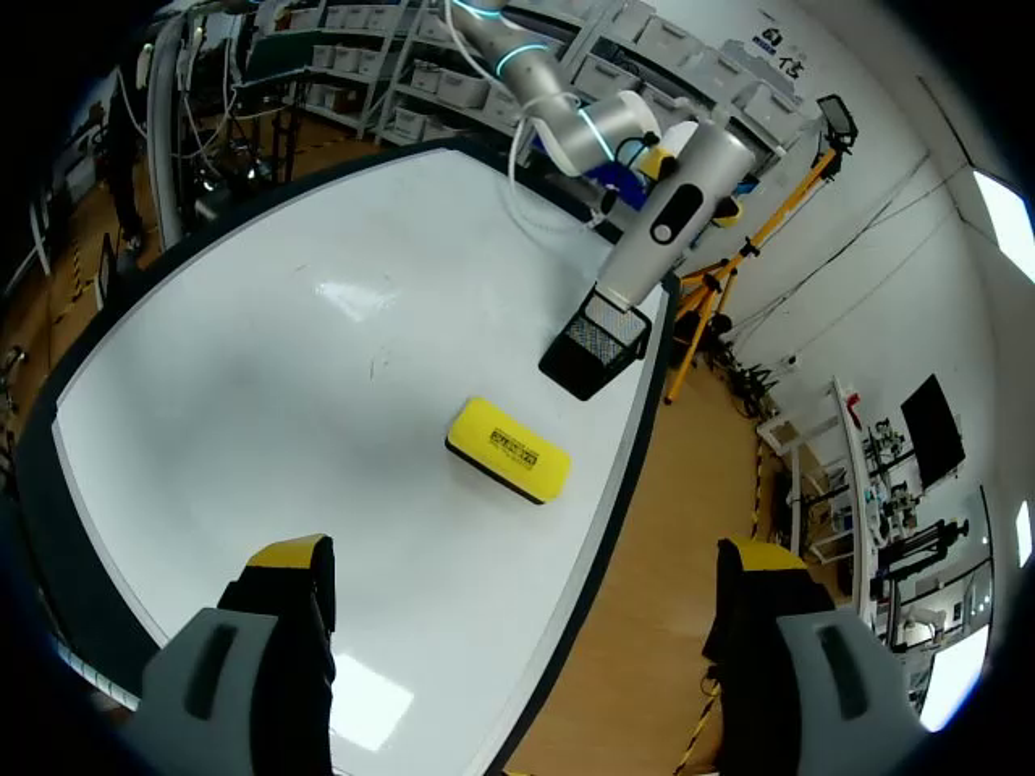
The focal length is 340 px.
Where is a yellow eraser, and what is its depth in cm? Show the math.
Location: (487, 437)
Opposite edges: (458, 419), (561, 486)
Apparent span = √((561 − 458)² + (486 − 419)²) = 123 px
Physical span ≈ 11.0 cm
Depth = focal length × physical span / apparent span = 340 × 11.0 / 123 = 30.4 cm
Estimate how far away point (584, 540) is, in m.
0.30
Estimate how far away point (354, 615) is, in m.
0.19
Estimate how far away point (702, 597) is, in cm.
123.0
